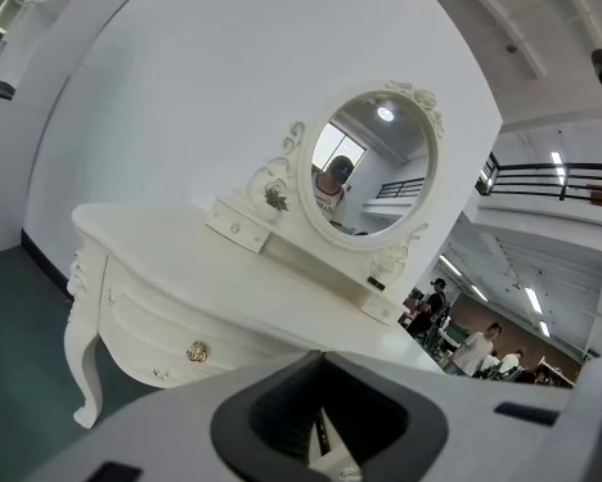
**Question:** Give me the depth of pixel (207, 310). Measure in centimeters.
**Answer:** 24.0

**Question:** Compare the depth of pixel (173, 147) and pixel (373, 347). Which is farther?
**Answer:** pixel (173, 147)

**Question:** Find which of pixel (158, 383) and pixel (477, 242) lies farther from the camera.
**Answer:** pixel (477, 242)

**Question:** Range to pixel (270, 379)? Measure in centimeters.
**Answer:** 7.2

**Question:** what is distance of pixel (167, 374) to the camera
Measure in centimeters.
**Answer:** 26.0

